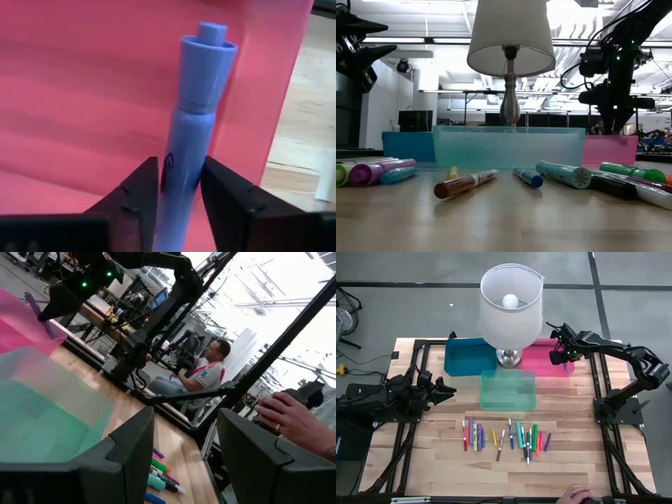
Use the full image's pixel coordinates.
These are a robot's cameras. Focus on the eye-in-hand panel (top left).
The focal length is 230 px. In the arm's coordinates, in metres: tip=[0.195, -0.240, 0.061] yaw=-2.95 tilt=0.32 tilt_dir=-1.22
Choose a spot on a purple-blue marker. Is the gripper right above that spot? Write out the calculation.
Purple-blue marker: pixel (196, 98)
Spot straight below the gripper: (181, 165)
Gap right in the image ≈ 0.004 m
Gap up in the image ≈ 0.030 m
Image right, in the arm's axes = (cos(yaw), sin(yaw)) = (cos(-2.95), sin(-2.95)) = (-0.982, -0.190)
Image up, in the arm's axes = (-sin(yaw), cos(yaw)) = (0.190, -0.982)
Move = gap right · image right + gap up · image up = 0.004 · (-0.982, -0.190) + 0.030 · (0.190, -0.982) = (0.002, -0.030) m
Goal = tip + move = (0.195, -0.240) + (0.002, -0.030) = (0.197, -0.270) m
Distance to move = √(0.002² + (-0.030)²) = 0.030 m
Lined up (within 0.02 m)? 0.030 ≥ 0.02, so no
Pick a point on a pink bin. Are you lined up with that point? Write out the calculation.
Pink bin: pixel (36, 105)
Spot straight below the gripper: (181, 165)
Gap right in the image ≈ -0.109 m
Gap up in the image ≈ 0.031 m
Image right, in the arm's axes = (cos(yaw), sin(yaw)) = (cos(-2.95), sin(-2.95)) = (-0.982, -0.190)
Image up, in the arm's axes = (-sin(yaw), cos(yaw)) = (0.190, -0.982)
Move = gap right · image right + gap up · image up = -0.109 · (-0.982, -0.190) + 0.031 · (0.190, -0.982) = (0.113, -0.010) m
Goal = tip + move = (0.195, -0.240) + (0.113, -0.010) = (0.308, -0.250) m
Distance to move = √(0.113² + (-0.010)²) = 0.113 m
Lined up (within 0.02 m)? 0.113 ≥ 0.02, so no
